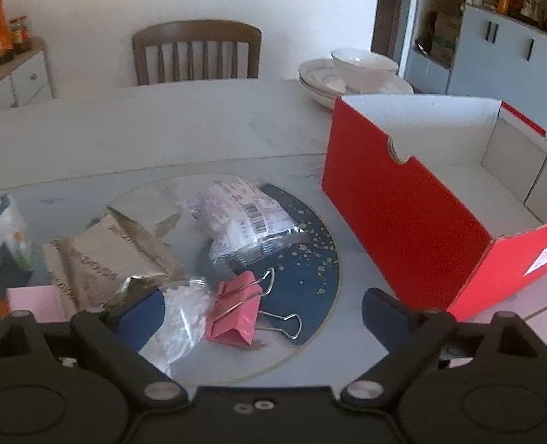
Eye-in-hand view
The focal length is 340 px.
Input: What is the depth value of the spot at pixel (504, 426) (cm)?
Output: 4.1 centimeters
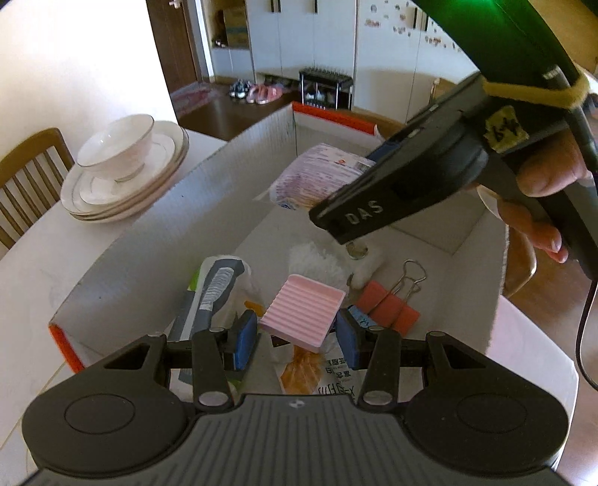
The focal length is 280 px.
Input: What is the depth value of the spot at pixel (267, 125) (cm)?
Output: 23.6 centimeters
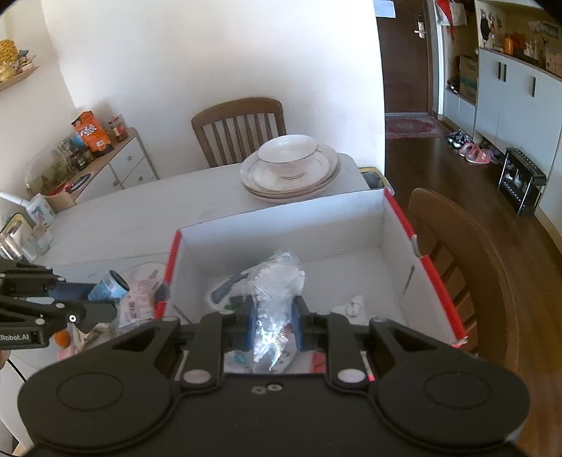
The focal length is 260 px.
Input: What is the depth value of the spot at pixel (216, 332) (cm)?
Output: 7.9 centimeters
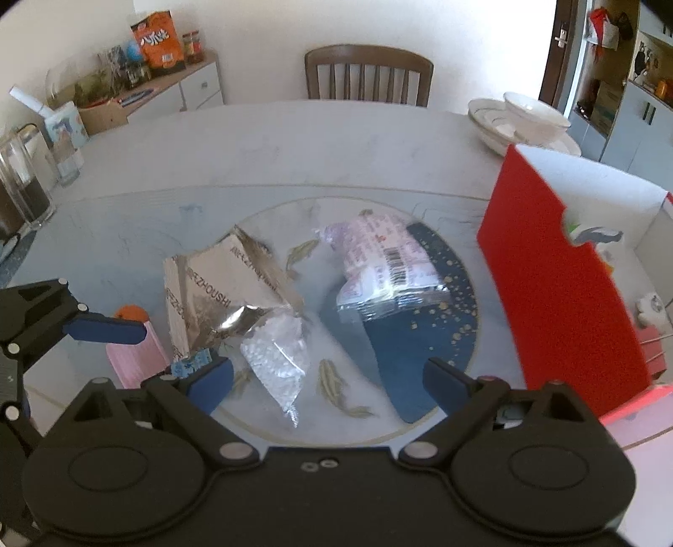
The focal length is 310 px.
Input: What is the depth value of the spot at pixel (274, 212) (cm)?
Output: 31.9 centimeters
